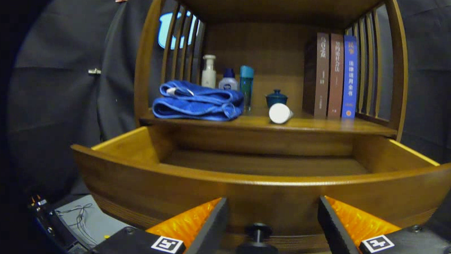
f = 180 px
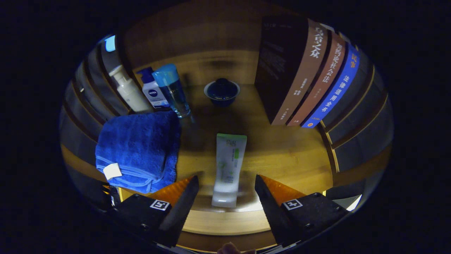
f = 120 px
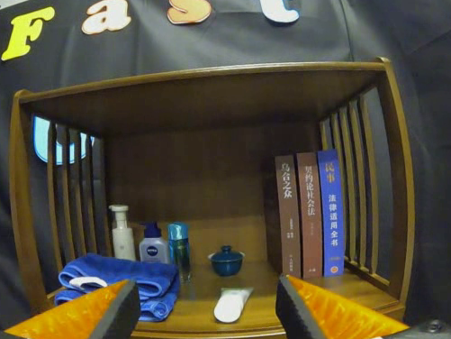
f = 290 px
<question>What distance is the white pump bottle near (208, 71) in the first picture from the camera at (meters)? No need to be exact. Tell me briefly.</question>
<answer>Close to 0.53m.</answer>
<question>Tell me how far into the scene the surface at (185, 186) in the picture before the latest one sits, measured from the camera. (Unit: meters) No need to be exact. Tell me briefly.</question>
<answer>About 0.11m.</answer>
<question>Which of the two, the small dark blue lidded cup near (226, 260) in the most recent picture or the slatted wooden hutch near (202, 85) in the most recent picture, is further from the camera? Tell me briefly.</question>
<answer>The small dark blue lidded cup, by depth.</answer>
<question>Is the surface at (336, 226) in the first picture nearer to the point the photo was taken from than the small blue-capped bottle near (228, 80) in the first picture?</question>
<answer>Yes</answer>
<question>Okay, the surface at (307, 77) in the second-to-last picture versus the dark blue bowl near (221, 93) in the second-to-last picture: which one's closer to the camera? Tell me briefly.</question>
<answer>The surface at (307, 77) in the second-to-last picture, it seems.</answer>
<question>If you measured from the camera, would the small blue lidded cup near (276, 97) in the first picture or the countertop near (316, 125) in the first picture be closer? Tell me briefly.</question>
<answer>The closer one is the countertop.</answer>
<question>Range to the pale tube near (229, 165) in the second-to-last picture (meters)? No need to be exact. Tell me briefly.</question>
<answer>The camera is 0.18m from the pale tube near (229, 165) in the second-to-last picture.</answer>
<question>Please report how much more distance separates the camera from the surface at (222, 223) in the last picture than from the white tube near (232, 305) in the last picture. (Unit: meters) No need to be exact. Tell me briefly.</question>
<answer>Roughly 0.29m.</answer>
